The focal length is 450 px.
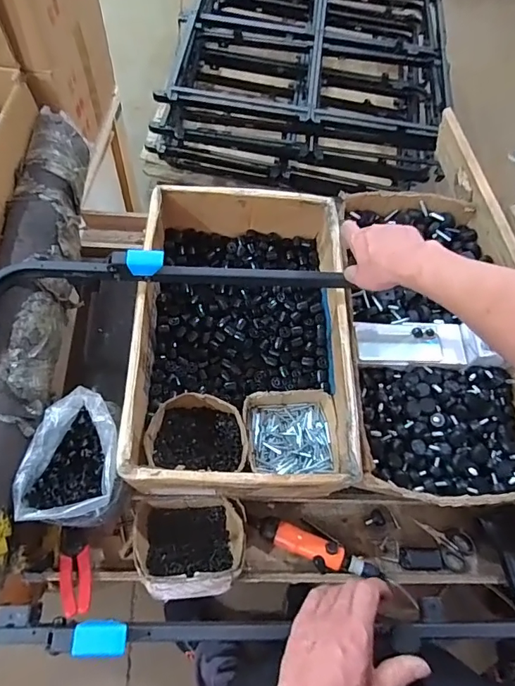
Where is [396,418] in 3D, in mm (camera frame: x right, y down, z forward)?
(238, 129, 786)

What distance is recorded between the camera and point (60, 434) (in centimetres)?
67.5

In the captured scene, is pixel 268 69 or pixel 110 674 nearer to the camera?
pixel 110 674

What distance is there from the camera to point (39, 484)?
678 millimetres

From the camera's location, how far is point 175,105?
1.591 meters

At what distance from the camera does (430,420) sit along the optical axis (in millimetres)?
788

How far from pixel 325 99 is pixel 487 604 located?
2.000 meters

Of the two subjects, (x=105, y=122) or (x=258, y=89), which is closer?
(x=105, y=122)

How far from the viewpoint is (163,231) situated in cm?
87.8

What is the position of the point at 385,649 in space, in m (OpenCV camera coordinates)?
(0.132, 0.318, 0.487)

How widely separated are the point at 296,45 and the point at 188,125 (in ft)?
2.001

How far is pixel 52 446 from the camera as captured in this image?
0.665m

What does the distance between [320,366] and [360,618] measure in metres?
0.423

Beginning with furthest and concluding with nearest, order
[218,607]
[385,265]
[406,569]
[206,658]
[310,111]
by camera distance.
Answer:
[310,111] → [218,607] → [206,658] → [406,569] → [385,265]

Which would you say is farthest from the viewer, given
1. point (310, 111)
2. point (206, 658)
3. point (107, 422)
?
point (310, 111)

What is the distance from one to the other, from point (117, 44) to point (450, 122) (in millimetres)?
1975

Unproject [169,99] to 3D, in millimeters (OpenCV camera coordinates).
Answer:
(-305, -843, 1511)

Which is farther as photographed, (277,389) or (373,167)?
(373,167)

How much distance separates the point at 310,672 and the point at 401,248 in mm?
463

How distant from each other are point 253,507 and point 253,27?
191.7 centimetres

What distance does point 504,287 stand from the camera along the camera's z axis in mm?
434

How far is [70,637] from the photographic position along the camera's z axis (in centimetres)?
48.6

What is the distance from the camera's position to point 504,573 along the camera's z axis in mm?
774
